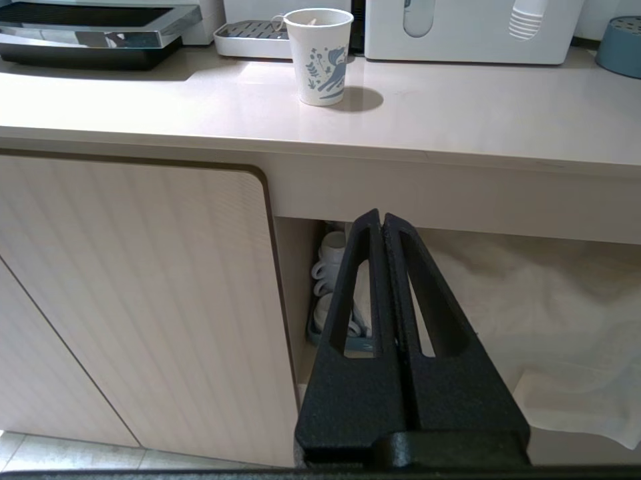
Query: Estimate depth: the spot at (x=463, y=22). [cm] Number only.
Result: 57.4
Query: Tell me which of the spot at (x=266, y=205) and the spot at (x=497, y=283) is more distant from the lens.
Result: spot at (x=497, y=283)
Query: What depth does the camera see the spot at (x=512, y=357) at? [cm] Number only.
Result: 75.6
Query: In the actual world, the spot at (x=497, y=283) is how far from the spot at (x=459, y=39)? [cm] Number only.
Result: 38.5
Query: Camera distance of the spot at (x=412, y=181)? [cm] Number only.
Result: 46.1
Query: How far is the spot at (x=459, y=39) from me, looking through this camera? [cm] Number only.
Result: 58.8
